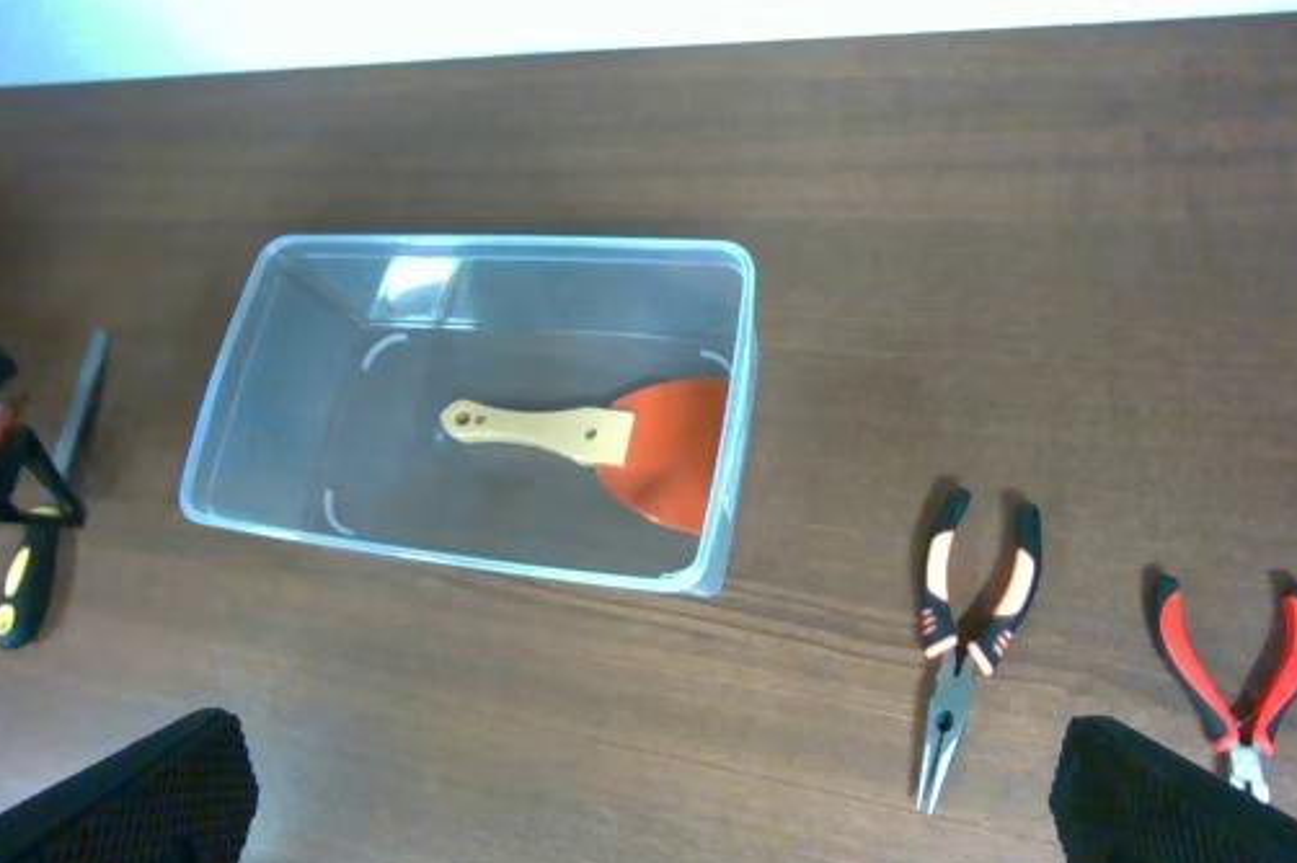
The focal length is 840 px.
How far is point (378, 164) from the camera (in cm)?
66.5
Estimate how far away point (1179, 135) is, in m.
0.500
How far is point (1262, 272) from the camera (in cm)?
46.2
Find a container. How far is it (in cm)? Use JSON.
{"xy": [391, 324], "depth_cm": 60.3}
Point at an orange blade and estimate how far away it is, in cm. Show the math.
Location: (662, 479)
Edge pixels: (647, 517), (672, 382)
Size in pixels = sqrt((672 - 647)^2 + (517 - 382)^2) = 137 px
Physical size: about 8.5 cm
Distance from the camera = focal length * physical size / size in pixels = 840 * 8.5 / 137 = 52.1 cm
